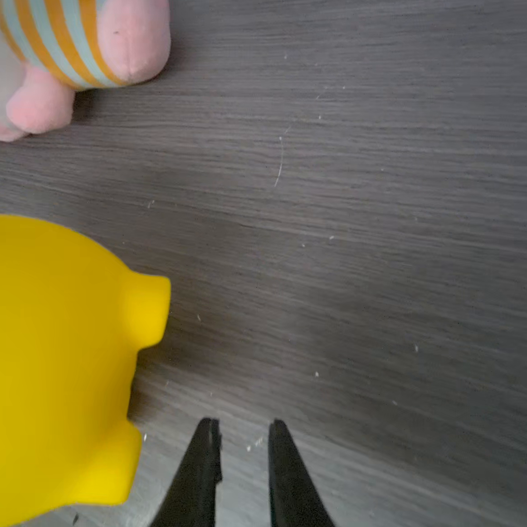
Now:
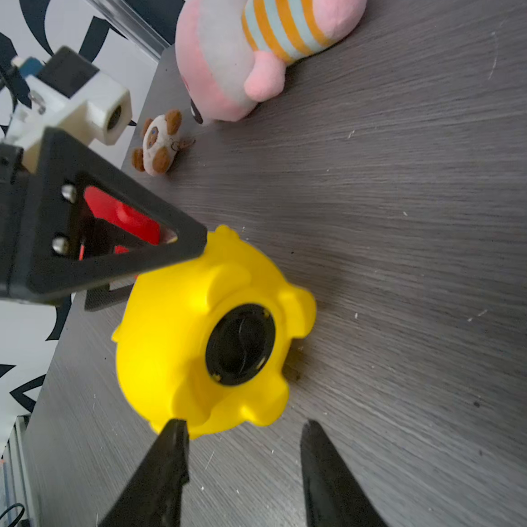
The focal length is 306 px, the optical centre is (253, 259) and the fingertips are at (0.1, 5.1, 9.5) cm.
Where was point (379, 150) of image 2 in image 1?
[177, 233]
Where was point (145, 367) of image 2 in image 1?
out of view
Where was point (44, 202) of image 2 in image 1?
out of view
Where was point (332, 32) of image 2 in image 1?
[126, 77]
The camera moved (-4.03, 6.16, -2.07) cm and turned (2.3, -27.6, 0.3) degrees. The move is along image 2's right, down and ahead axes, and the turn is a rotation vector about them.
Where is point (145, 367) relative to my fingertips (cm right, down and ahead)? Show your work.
Same point in image 1: out of view, so can't triangulate
Estimated depth ~ 13.1 cm
Right of the camera ~ -4.6 cm
Down from the camera ~ 4.3 cm
Offset = (right, down, depth) - fingertips = (-4.6, 4.3, 13.1) - (0.1, 5.1, 9.5) = (-4.7, -0.8, 3.6) cm
Is that point where the fingertips would close? no
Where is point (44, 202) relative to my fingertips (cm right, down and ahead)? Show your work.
Same point in image 1: out of view, so can't triangulate
Estimated depth ~ 11.7 cm
Right of the camera ~ -8.0 cm
Down from the camera ~ -2.0 cm
Offset = (right, down, depth) - fingertips = (-8.0, -2.0, 11.7) - (0.1, 5.1, 9.5) = (-8.1, -7.1, 2.2) cm
Is that point where the fingertips would close? no
